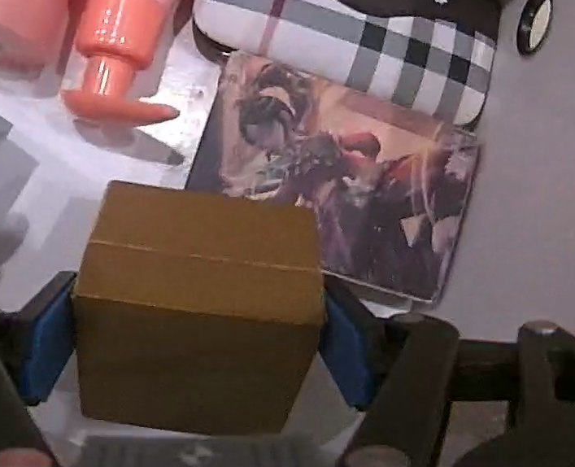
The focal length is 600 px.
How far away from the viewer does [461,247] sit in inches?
7.79

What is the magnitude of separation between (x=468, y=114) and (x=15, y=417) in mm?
181

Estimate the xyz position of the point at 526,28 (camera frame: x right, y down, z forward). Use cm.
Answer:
(8.0, -6.3, 17.9)

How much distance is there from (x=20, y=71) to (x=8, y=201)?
0.155 ft

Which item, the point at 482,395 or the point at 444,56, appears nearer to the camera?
the point at 482,395

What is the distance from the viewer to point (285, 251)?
0.425 feet

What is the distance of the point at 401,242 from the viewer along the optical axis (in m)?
0.20

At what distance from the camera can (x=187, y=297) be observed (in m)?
0.12

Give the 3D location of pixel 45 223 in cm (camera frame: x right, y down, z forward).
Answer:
(-8.5, -0.2, 20.3)

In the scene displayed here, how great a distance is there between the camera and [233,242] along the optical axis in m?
0.13

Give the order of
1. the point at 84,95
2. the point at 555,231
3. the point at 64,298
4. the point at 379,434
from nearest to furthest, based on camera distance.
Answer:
1. the point at 379,434
2. the point at 64,298
3. the point at 555,231
4. the point at 84,95

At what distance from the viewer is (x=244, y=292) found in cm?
12.1

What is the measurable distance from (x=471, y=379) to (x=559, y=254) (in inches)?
2.55

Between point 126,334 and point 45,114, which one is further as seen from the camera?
point 45,114

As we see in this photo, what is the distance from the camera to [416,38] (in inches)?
7.75

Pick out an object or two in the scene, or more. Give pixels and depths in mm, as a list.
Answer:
- small brown cardboard box [199,320]: 117 mm
- picture card box [341,173]: 195 mm
- plaid case [350,10]: 193 mm

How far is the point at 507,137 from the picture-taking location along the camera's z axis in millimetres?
180

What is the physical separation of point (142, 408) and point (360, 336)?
6.1 cm
